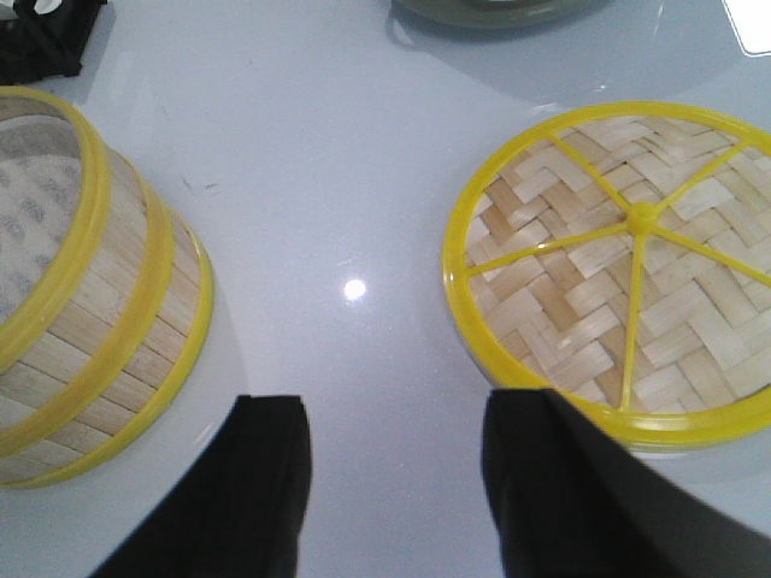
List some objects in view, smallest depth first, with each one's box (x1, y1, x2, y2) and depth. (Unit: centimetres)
1. black plastic part: [92, 396, 311, 578], 7.7 cm
2. black plastic part: [483, 390, 771, 578], 8.1 cm
3. woven bamboo basket: [0, 87, 212, 486], 31.3 cm
4. woven bamboo basket: [443, 102, 771, 449], 31.9 cm
5. round woven bamboo lid: [0, 112, 81, 325], 39.4 cm
6. black plastic part: [0, 0, 107, 84], 56.7 cm

